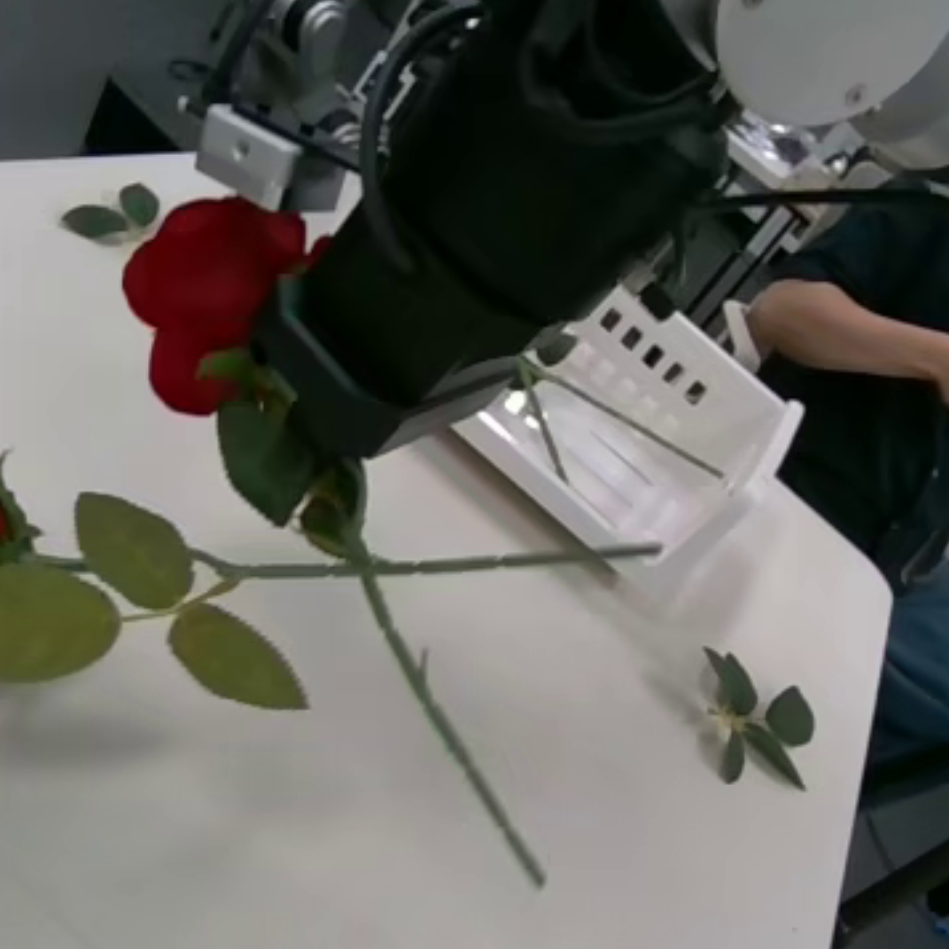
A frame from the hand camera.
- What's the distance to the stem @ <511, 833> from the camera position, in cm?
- 53.2 centimetres
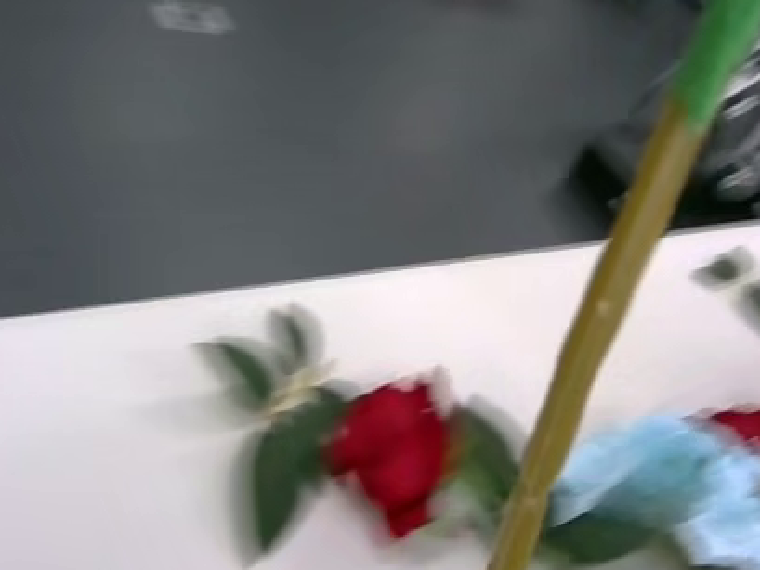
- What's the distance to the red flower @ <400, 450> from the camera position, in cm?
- 39.2 centimetres
